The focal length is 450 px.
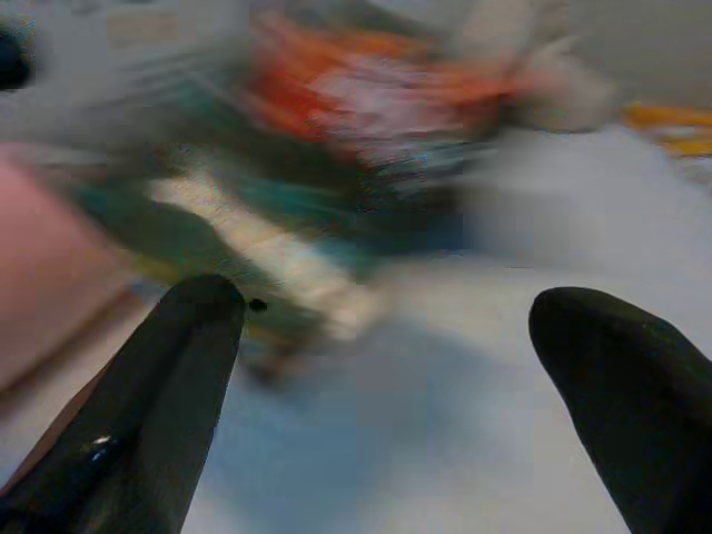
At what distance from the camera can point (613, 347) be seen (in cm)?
7.5

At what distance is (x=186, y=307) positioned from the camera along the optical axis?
0.267 ft

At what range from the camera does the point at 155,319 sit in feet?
0.253

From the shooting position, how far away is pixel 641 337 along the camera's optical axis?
0.073 m

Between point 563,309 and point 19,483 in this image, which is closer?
point 19,483

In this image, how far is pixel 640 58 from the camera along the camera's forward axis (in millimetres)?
970

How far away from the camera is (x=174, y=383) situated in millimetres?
66

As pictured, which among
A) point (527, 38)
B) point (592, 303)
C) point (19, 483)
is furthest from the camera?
point (527, 38)

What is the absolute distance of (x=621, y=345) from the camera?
74 millimetres

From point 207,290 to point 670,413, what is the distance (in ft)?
0.262

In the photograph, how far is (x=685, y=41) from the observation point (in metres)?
0.934

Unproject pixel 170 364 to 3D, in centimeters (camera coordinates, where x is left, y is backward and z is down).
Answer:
(2.7, -6.7, 1.5)

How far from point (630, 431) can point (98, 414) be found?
79mm

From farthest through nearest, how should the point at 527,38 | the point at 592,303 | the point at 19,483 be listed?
the point at 527,38, the point at 592,303, the point at 19,483

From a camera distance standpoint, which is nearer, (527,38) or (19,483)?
(19,483)

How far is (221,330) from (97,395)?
0.029m

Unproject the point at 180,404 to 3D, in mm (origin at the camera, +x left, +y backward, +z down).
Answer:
(26, -69, 21)

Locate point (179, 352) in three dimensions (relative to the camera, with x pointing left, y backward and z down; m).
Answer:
(0.027, -0.070, 0.014)

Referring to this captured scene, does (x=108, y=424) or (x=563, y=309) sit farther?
(x=563, y=309)

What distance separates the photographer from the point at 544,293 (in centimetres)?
9.8

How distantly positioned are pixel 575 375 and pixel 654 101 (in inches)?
46.51

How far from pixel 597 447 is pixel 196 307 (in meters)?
0.077
